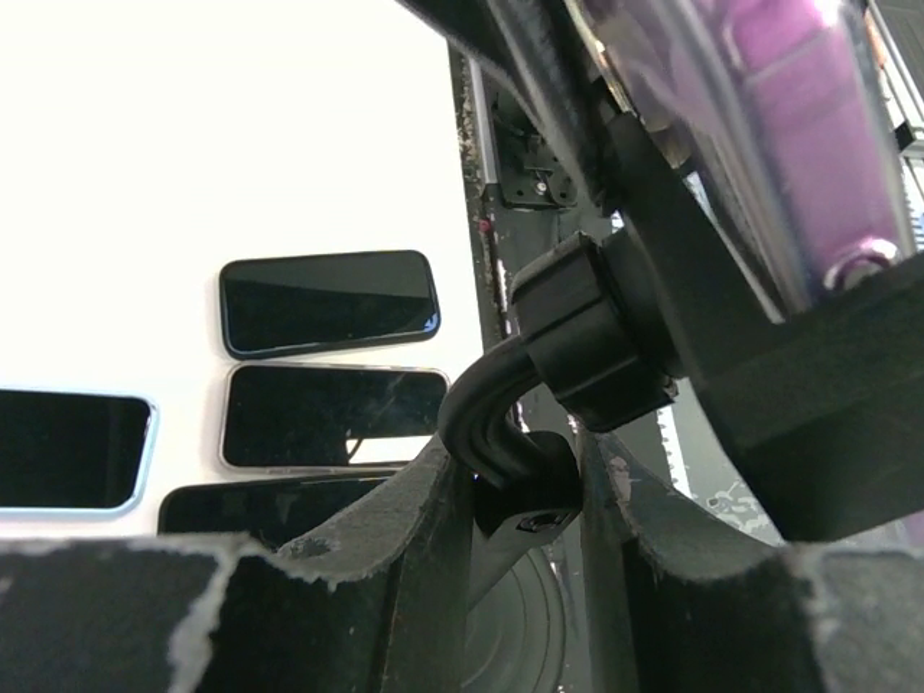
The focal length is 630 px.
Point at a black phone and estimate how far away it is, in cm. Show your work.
Position in the image: (18, 448)
Edges: (31, 506), (34, 391)
Apparent size = sqrt((34 - 31)^2 + (506 - 391)^2) = 115 px
Actual size: about 7.0 cm
Distance from the camera = focal length * actual size / apparent size = 630 * 7.0 / 115 = 38.3 cm
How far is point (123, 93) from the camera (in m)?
0.484
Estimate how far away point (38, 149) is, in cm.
44.7
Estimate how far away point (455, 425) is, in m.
0.106
